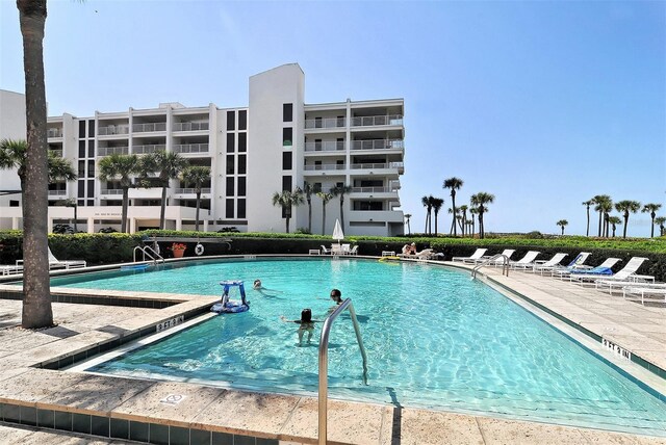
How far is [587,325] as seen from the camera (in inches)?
247

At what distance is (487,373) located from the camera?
5.11 meters

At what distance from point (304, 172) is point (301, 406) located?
124ft

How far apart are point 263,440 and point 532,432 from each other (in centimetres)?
204

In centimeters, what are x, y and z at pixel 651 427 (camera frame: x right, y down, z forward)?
(312, 201, 348)

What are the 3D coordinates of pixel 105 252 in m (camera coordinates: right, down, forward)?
(-11.54, 1.50, 18.05)

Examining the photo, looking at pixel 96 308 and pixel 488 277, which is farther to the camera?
pixel 488 277

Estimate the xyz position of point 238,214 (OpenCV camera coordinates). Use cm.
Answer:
(-1102, -91, 4162)

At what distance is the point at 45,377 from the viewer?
3.56m

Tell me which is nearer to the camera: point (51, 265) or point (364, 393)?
point (364, 393)

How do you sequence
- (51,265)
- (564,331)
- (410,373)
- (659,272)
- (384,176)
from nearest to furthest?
(410,373) → (564,331) → (659,272) → (51,265) → (384,176)

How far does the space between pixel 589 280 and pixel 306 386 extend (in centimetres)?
1240

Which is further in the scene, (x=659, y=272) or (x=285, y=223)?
(x=285, y=223)

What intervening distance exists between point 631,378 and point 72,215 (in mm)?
45224

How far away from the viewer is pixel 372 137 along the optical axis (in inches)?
1565

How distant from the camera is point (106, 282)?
13102 mm

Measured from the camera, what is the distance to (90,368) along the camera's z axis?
4.37m

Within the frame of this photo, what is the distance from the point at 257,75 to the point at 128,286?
3370cm

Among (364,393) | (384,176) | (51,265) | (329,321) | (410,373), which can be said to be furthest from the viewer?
(384,176)

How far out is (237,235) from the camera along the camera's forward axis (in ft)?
91.6

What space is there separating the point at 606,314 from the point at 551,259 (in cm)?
1192

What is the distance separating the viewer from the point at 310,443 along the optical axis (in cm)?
253

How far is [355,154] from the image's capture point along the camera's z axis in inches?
1513
